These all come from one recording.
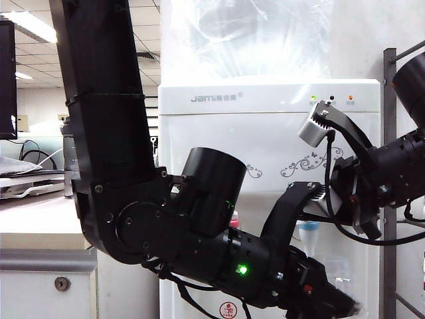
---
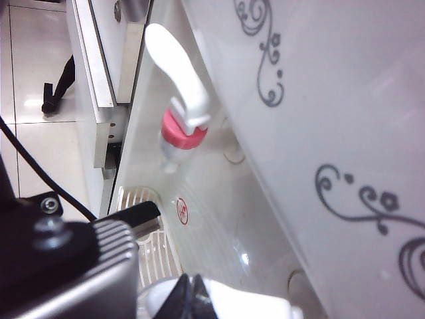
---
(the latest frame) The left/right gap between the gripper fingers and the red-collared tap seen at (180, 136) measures 0.8 centimetres to the left.
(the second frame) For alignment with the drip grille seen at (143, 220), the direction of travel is left.
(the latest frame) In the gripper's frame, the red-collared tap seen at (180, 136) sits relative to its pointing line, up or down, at 1.9 centimetres up.
